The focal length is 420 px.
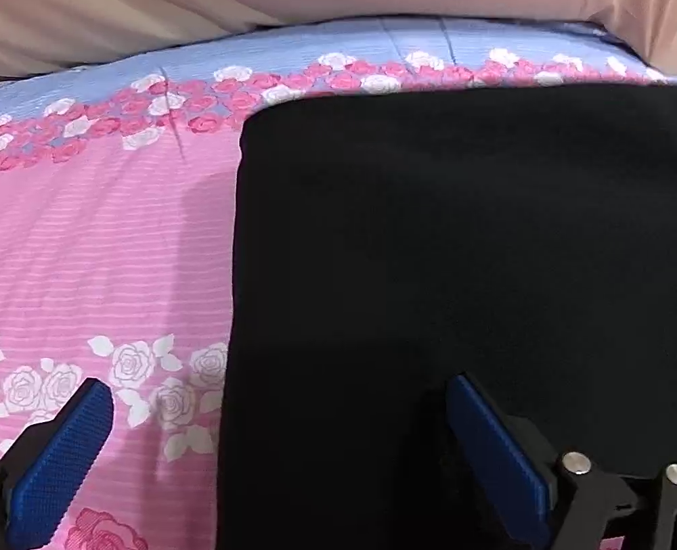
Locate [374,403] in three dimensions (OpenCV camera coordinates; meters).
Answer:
(0.011, 0.037, 0.118)

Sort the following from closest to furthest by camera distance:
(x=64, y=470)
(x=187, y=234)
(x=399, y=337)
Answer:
(x=64, y=470)
(x=399, y=337)
(x=187, y=234)

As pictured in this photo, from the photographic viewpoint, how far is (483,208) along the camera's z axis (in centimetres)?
15.5

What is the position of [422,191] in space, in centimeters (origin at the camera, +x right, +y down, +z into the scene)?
(3.4, -3.3, 16.3)

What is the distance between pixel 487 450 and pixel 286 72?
364 millimetres

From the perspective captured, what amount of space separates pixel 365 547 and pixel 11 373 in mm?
188

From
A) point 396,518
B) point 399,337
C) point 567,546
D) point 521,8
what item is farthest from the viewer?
point 521,8

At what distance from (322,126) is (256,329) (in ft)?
0.358

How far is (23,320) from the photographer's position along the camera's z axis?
18.1 cm

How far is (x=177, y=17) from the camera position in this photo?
36.6 cm

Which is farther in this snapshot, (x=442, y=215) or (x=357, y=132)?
(x=357, y=132)

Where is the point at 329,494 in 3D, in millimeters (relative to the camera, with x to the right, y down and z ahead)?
(-1, 61, 104)

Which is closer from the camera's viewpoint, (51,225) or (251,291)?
(251,291)

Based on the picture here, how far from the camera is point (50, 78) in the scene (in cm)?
38.3

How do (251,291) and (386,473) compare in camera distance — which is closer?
(386,473)

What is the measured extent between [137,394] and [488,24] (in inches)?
20.98

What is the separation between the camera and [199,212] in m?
0.236

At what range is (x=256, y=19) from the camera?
393 millimetres

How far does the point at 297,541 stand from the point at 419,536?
0.034 m

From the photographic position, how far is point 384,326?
0.433 ft

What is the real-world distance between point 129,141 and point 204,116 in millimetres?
64

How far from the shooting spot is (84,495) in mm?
131

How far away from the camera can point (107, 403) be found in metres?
0.103
